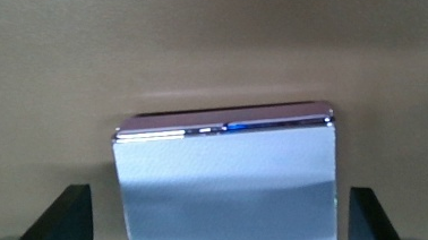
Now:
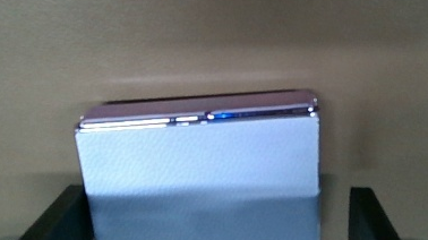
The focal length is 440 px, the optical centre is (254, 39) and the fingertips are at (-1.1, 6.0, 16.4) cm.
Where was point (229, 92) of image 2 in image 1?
[252, 103]
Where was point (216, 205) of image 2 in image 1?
[241, 207]
